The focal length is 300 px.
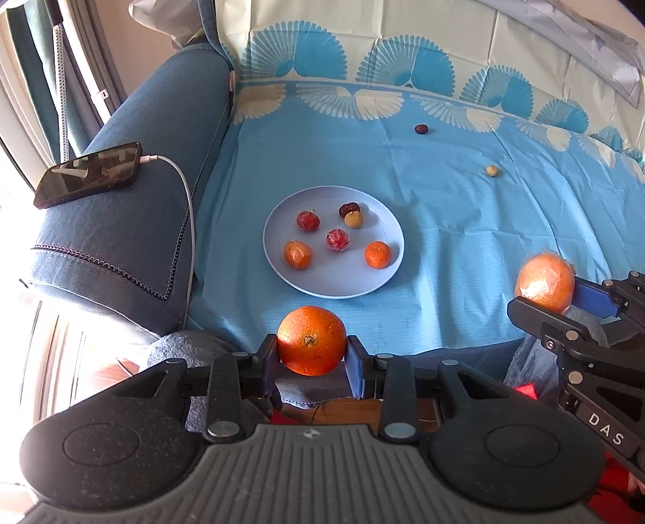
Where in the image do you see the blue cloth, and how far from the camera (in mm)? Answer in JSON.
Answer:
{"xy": [464, 242], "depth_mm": 438}

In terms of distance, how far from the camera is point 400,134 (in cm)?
58.6

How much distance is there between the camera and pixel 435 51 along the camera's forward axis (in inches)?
22.51

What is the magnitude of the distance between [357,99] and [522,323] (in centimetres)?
68.1

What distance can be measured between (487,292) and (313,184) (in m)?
0.333

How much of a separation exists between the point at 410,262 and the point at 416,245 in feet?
0.110

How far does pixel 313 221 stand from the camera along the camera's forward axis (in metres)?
0.429

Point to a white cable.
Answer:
(190, 208)

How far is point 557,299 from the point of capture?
123 mm

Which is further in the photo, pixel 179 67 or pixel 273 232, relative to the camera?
pixel 179 67

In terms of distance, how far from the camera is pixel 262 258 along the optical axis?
412 millimetres

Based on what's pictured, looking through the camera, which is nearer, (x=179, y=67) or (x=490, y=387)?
(x=490, y=387)

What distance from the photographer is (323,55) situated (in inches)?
23.49

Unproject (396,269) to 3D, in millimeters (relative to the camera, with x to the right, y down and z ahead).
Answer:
(109, 0, 387)

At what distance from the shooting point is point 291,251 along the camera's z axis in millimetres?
391

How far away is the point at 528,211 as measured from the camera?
1.582ft

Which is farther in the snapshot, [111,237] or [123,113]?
[123,113]

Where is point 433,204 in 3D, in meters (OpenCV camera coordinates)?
(0.206, -0.111, 0.482)

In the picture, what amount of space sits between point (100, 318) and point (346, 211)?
36.8 cm

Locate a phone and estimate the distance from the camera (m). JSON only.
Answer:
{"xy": [89, 174], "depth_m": 0.281}
